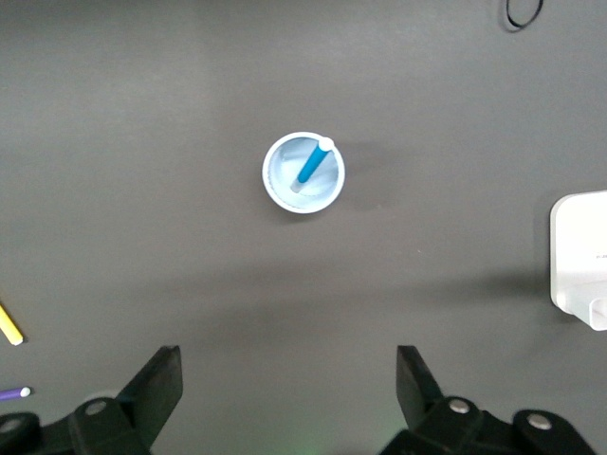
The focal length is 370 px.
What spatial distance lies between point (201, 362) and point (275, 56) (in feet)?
1.544

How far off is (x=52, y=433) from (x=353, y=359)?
0.505 meters

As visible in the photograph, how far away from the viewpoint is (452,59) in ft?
1.510

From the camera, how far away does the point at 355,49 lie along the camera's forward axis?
467 millimetres

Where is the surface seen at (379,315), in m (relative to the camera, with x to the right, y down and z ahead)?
(0.109, 0.128, 0.544)

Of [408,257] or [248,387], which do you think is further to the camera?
[248,387]

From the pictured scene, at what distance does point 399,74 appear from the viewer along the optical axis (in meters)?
0.469

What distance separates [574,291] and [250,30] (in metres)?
0.547

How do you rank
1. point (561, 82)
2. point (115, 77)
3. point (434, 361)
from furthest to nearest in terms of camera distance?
point (434, 361), point (115, 77), point (561, 82)

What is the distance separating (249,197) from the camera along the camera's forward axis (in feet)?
1.705

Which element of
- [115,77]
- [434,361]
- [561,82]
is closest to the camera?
[561,82]

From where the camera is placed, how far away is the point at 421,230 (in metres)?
0.511

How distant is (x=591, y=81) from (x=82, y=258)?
74.6 centimetres

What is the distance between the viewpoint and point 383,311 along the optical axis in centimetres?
54.2

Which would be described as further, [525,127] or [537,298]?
[537,298]

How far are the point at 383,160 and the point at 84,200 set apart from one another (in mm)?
438

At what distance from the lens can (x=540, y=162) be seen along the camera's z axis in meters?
0.479

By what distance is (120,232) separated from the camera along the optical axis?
54.7 centimetres

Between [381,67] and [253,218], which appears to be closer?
[381,67]

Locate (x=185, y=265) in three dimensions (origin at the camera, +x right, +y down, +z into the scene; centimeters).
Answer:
(-18.1, 5.6, 55.1)

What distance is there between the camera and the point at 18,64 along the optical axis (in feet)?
1.654

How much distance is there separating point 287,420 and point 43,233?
485 millimetres

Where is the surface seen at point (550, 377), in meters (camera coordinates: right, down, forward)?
(0.366, 0.223, 0.544)
